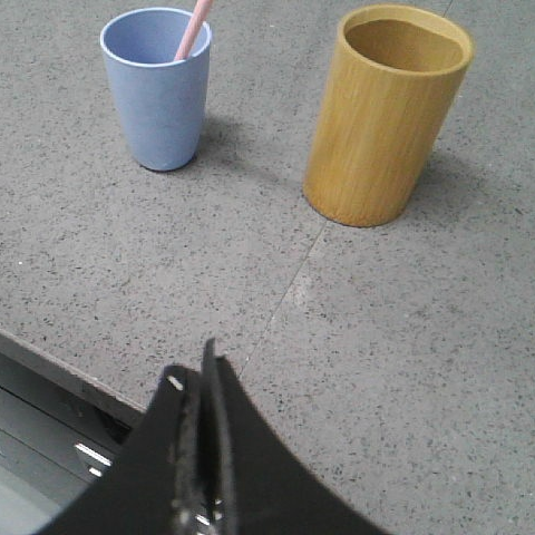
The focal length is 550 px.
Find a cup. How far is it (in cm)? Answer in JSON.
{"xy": [156, 91], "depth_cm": 37.9}
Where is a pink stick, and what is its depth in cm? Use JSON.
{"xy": [192, 29], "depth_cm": 34.2}
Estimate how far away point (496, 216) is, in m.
0.420
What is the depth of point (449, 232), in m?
0.411
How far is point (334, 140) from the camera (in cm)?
37.2
